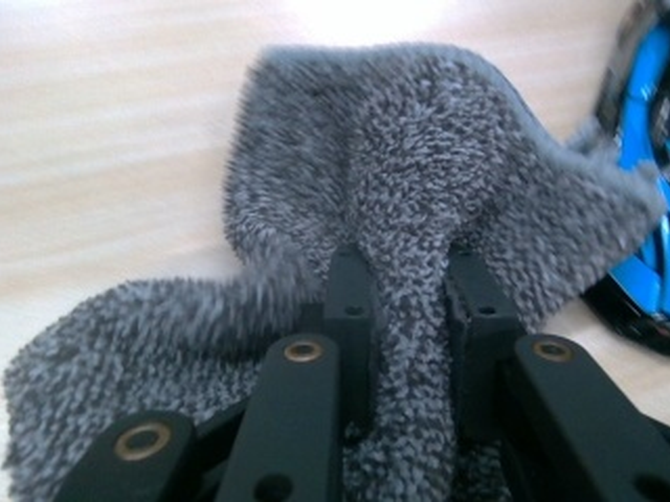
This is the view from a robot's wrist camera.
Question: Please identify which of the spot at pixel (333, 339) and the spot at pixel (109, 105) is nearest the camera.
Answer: spot at pixel (333, 339)

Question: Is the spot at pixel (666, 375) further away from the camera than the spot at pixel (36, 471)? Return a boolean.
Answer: True

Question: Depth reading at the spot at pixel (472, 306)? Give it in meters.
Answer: 0.076

